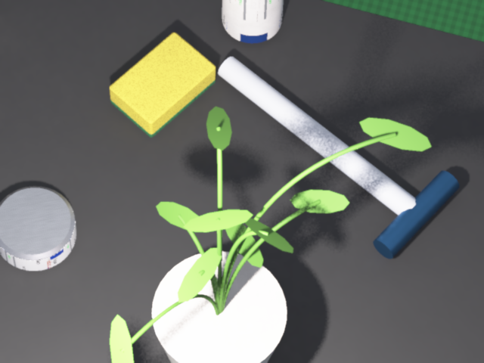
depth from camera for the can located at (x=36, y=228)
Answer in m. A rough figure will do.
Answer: The depth is 2.0 m.
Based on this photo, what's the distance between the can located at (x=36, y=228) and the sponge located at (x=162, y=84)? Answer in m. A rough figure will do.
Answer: Roughly 0.2 m in a straight line.
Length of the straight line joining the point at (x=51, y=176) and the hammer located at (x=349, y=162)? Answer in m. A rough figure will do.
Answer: It comes to 0.3 m.
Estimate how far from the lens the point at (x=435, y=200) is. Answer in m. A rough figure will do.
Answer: Its depth is about 2.1 m.
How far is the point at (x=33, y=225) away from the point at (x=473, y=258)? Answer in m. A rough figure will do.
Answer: It comes to 0.5 m.
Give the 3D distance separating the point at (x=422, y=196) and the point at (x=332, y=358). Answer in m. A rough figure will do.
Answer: About 0.2 m, straight-line.
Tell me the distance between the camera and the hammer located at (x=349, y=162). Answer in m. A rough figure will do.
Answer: 2.1 m, roughly.
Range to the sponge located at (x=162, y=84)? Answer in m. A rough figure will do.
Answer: Maybe 2.1 m.
